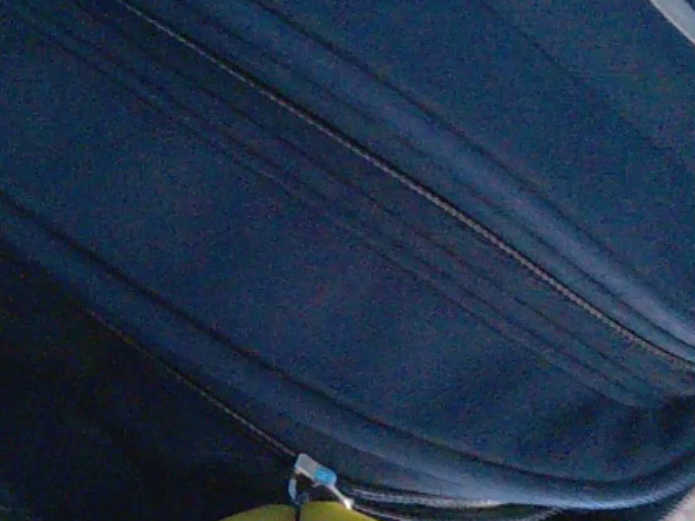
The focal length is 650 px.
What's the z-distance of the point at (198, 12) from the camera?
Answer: 8.2 cm
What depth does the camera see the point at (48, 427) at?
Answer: 9.1 cm
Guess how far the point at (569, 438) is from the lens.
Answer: 11.1 cm
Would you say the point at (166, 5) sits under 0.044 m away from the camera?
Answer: no
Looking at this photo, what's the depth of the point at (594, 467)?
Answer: 11.3 cm
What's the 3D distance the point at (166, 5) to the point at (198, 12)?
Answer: 0.4 cm
